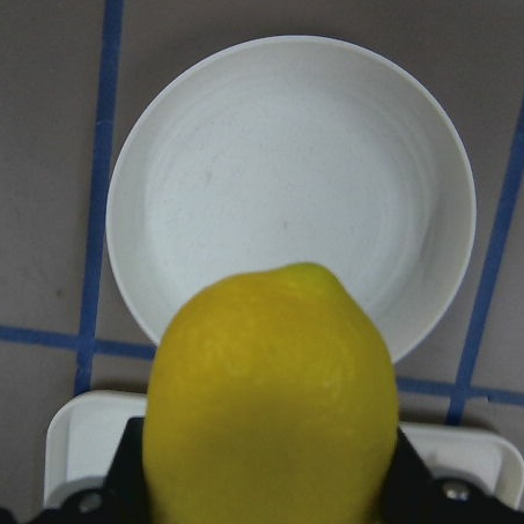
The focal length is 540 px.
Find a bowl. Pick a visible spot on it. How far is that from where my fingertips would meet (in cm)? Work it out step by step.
Where the fingertips would meet: at (255, 440), depth ~ 16.0 cm
Bowl: at (295, 148), depth ~ 30.2 cm
Forward = object depth - fingertip depth = 30.2 - 16.0 = 14.2 cm
Right of the fingertips ~ 3.3 cm
Down from the fingertips ~ -11.3 cm
Straight-line distance = sqrt(forward**2 + right**2 + down**2) = sqrt(14.2**2 + 3.3**2 + (-11.3)**2) = 18.4 cm
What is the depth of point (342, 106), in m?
0.294
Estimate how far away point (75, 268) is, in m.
0.322
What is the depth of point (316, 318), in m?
0.132
